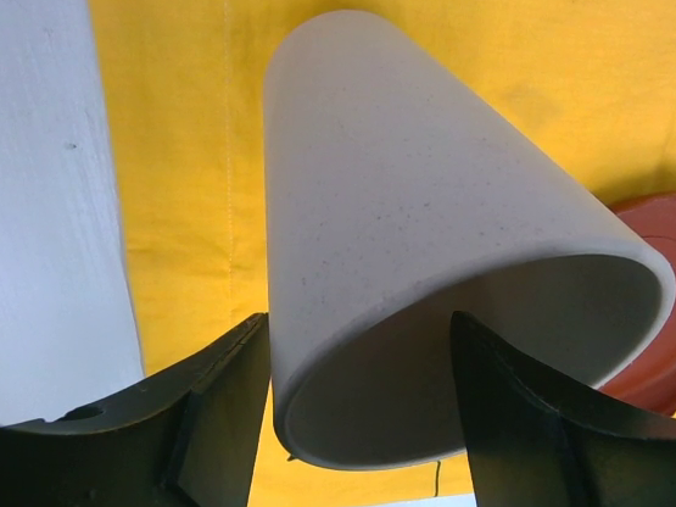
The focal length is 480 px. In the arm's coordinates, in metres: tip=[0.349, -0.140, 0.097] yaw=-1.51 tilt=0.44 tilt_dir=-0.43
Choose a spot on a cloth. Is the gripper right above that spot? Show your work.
Cloth: at (612, 66)
Going straight down, the gripper lands at: (360, 324)
Offset right in the picture ≈ 0.128 m
Offset up in the picture ≈ 0.064 m
Picture right, in the arm's axes = (cos(yaw), sin(yaw)) = (cos(-1.51), sin(-1.51)) = (0.061, -0.998)
Picture up, in the arm's axes = (-sin(yaw), cos(yaw)) = (0.998, 0.061)
Move = offset right · picture right + offset up · picture up = 0.128 · (0.061, -0.998) + 0.064 · (0.998, 0.061) = (0.072, -0.124) m
Target = tip + move = (0.349, -0.140) + (0.072, -0.124) = (0.421, -0.264) m
Distance to move = √(0.072² + (-0.124)²) = 0.143 m
Lined up (within 0.02 m)? 0.143 ≥ 0.02, so no
